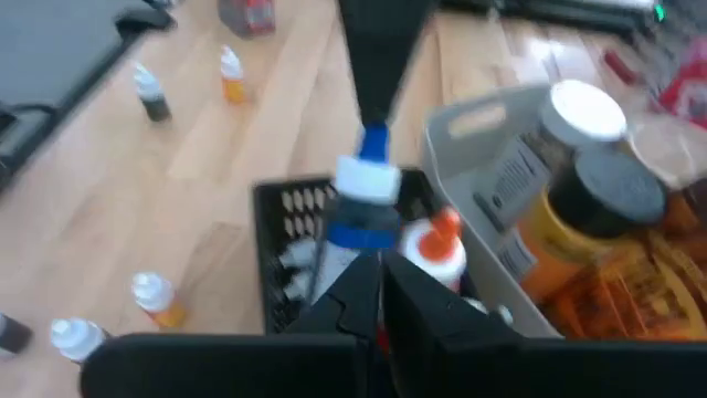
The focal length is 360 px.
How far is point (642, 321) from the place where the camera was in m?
0.173

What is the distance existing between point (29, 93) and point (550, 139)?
427 mm

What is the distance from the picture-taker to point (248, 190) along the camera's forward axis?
0.925 feet

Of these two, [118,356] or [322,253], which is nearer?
[118,356]

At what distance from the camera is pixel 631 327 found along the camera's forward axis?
17.7cm

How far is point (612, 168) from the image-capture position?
0.568 feet

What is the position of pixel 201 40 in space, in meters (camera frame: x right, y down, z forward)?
(-0.167, -0.181, 0.399)

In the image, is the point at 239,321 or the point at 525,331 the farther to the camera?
the point at 239,321

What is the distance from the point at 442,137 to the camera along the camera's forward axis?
26.0cm

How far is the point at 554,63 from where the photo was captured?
0.452 metres

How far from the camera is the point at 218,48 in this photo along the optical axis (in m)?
0.394

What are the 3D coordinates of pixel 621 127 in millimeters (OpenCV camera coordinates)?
(152, -42, 199)

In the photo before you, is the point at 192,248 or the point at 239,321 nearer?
the point at 239,321

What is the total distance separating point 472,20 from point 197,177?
1.414ft

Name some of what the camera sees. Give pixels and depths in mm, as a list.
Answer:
- bottle [363,182]: 147 mm

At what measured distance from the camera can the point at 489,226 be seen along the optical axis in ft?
0.926

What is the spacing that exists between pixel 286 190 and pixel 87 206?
0.508 feet

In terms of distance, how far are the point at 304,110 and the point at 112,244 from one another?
196mm
